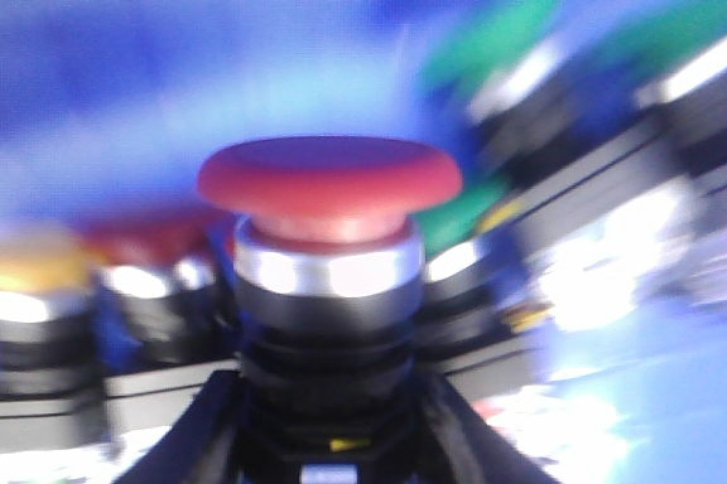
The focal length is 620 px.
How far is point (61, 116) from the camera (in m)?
0.17
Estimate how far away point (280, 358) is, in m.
0.10
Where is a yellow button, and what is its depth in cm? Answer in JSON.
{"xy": [41, 259], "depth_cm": 15.9}
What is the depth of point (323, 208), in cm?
8.8
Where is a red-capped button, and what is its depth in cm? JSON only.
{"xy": [332, 189], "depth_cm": 8.9}
